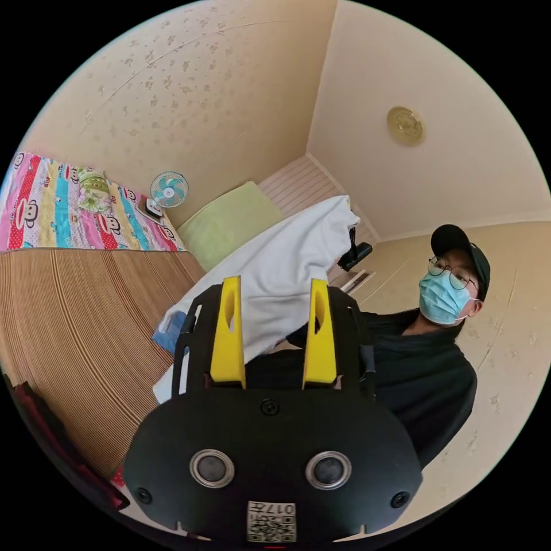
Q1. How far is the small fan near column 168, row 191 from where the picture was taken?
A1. About 117.0 cm from the camera.

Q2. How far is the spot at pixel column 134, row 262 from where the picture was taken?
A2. About 77.4 cm from the camera.

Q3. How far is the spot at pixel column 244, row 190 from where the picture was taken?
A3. About 226.8 cm from the camera.

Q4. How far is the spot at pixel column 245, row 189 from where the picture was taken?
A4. About 227.2 cm from the camera.

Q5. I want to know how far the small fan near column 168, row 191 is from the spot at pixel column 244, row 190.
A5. I'd say 133.2 cm.

